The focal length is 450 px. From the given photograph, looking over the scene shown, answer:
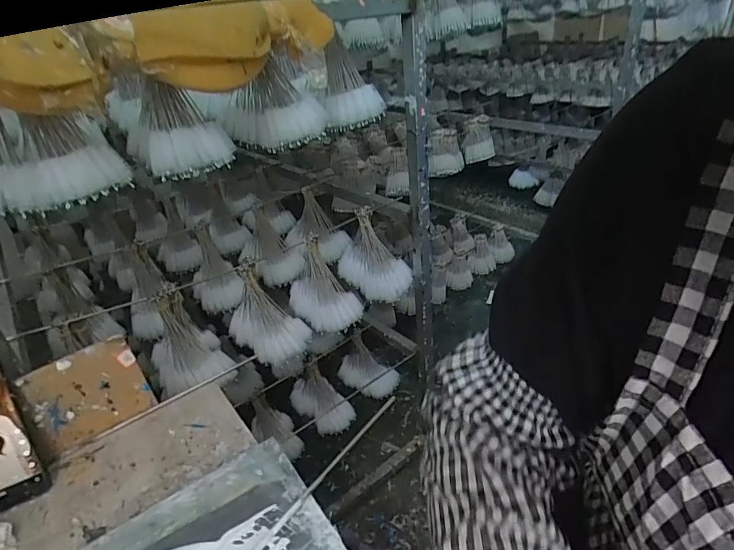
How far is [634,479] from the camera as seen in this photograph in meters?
0.230

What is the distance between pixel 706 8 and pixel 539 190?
3.156ft

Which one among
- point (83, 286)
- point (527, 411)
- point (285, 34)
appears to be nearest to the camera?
point (527, 411)

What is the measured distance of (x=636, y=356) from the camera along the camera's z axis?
20.9 cm

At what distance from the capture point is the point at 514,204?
242.9cm

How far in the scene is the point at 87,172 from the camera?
0.557m

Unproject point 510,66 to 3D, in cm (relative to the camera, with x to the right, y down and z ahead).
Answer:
(66.2, -95.9, 206.8)

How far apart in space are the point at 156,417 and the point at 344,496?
718 millimetres

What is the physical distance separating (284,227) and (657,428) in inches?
47.84

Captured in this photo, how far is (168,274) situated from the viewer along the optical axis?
3.994 ft

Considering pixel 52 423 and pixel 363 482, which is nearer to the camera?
pixel 52 423

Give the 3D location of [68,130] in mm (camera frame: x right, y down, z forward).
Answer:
(-346, -167, 536)

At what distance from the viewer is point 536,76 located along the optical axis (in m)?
1.989

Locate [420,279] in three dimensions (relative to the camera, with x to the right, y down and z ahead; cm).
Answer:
(12.0, 1.0, 100.7)

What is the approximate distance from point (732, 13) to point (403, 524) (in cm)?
169.2

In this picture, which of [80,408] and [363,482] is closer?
[80,408]

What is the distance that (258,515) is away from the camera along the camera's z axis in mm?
459

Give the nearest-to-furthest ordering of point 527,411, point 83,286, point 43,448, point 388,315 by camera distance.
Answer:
point 527,411, point 43,448, point 83,286, point 388,315

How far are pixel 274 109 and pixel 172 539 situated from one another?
1.854 ft

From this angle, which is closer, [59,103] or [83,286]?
[59,103]

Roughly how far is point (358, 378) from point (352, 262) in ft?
1.366

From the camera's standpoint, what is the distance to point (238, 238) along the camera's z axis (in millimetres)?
1261

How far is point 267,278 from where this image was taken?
1.130 meters
